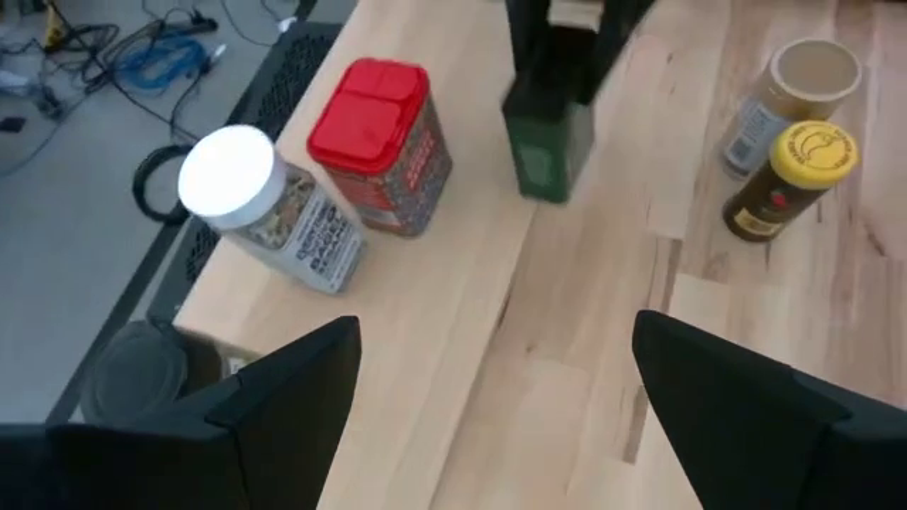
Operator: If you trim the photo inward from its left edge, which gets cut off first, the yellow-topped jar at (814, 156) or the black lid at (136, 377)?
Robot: the black lid
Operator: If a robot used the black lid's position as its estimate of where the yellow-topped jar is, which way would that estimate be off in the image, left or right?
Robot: left
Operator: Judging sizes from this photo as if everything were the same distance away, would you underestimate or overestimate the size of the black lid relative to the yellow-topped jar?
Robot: overestimate
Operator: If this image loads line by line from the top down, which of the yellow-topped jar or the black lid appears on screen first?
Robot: the yellow-topped jar
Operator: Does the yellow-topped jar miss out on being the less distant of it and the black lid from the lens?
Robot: yes
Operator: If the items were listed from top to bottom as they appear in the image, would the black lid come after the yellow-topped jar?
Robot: yes
